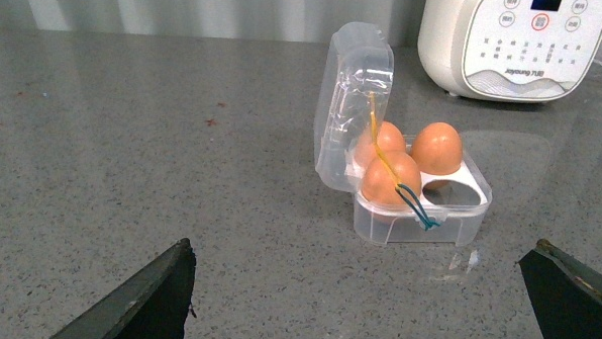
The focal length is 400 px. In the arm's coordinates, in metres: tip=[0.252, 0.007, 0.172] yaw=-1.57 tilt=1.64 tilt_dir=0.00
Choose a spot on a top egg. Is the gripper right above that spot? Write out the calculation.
Top egg: at (436, 150)
Spot straight below the gripper: below the picture
Offset right in the picture ≈ 0.082 m
Offset up in the picture ≈ 0.203 m
Picture right, in the arm's axes = (cos(yaw), sin(yaw)) = (cos(-1.57), sin(-1.57)) = (0.001, -1.000)
Picture up, in the arm's axes = (-sin(yaw), cos(yaw)) = (1.000, 0.001)
Move = offset right · picture right + offset up · picture up = 0.082 · (0.001, -1.000) + 0.203 · (1.000, 0.001) = (0.203, -0.082) m
Target = tip + move = (0.252, 0.007) + (0.203, -0.082) = (0.455, -0.075) m
Distance to move = √(0.203² + (-0.082)²) = 0.219 m
Lined up (within 0.02 m)? 0.219 ≥ 0.02, so no
